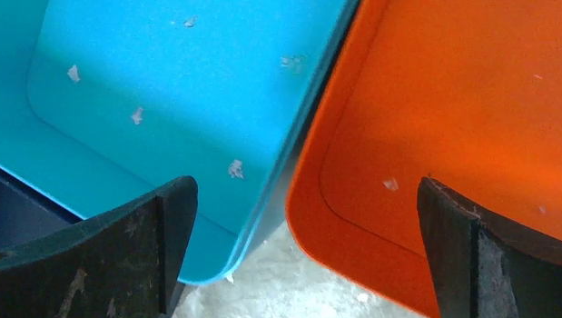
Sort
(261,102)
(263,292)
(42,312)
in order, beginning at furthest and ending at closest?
(263,292) > (261,102) > (42,312)

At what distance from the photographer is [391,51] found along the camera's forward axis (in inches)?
6.97

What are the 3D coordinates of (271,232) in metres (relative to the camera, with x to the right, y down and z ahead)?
(-0.004, 0.038, 0.210)

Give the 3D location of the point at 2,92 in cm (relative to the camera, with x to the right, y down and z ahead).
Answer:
(-16.0, -3.9, 24.0)

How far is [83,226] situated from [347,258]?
10.4cm

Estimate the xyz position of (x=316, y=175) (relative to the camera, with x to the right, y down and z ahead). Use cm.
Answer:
(1.7, 0.8, 19.0)

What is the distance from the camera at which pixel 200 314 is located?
24.4 cm

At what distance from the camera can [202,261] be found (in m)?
0.185

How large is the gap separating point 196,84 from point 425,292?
0.499 ft

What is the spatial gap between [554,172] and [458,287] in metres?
0.099

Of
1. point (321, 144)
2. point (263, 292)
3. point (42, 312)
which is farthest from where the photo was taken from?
point (263, 292)

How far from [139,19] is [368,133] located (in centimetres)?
14.1

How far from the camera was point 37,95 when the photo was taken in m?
0.254

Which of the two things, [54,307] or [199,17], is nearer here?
[54,307]

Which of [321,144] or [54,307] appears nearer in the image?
[54,307]

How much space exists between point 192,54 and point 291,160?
9.5cm

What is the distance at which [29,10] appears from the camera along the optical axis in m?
0.234

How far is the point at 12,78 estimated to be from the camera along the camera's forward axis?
0.803 feet

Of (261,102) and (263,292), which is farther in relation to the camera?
(263,292)

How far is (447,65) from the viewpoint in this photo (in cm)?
17.0

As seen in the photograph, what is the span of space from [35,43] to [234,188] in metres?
0.152

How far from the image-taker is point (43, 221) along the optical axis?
272 mm

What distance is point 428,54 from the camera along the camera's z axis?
171mm
